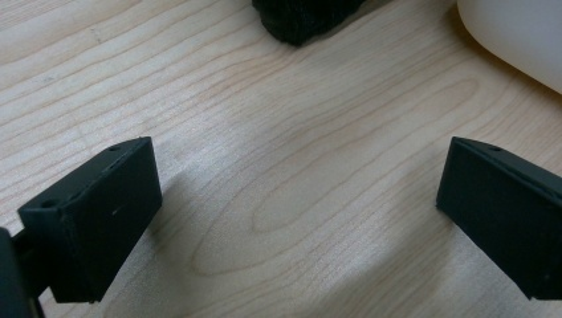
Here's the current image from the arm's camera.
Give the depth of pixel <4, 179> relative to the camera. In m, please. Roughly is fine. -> 0.10m
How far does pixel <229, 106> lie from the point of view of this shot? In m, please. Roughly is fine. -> 0.11m
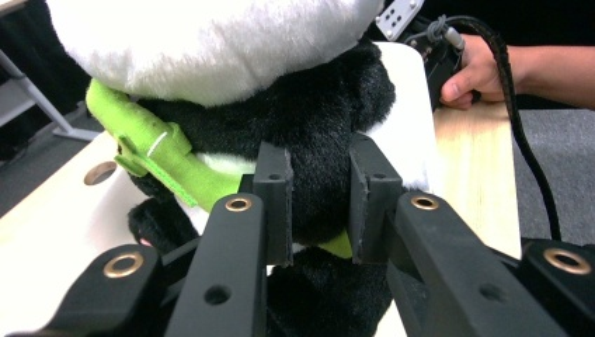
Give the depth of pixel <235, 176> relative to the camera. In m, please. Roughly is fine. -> 0.11m
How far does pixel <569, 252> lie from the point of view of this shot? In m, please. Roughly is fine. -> 0.06m
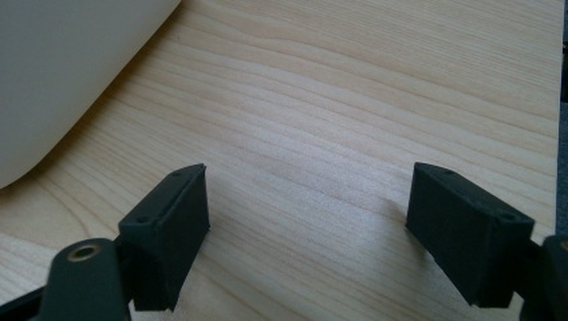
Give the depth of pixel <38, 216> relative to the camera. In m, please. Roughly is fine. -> 0.12m
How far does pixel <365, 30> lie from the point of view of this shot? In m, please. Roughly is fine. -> 0.17m
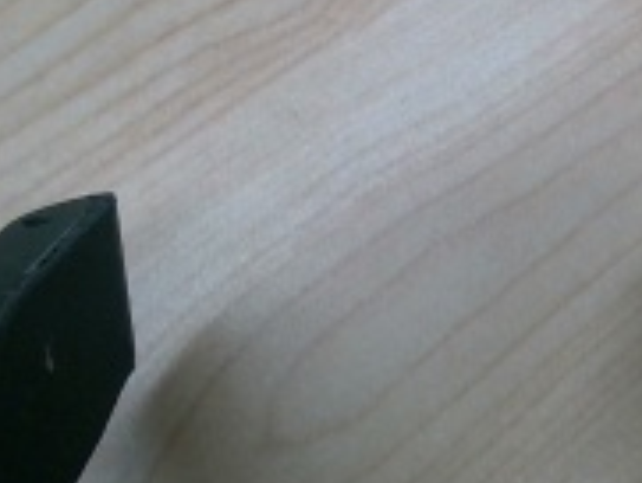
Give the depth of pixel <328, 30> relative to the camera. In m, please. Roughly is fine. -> 0.13m
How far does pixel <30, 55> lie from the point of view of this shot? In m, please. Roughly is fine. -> 0.14m
